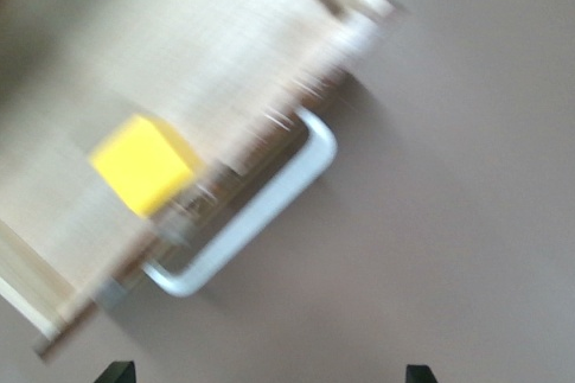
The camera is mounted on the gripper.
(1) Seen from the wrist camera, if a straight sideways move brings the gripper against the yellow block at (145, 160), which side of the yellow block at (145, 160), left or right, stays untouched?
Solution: left
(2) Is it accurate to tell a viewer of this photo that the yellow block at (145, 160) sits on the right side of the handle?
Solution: no
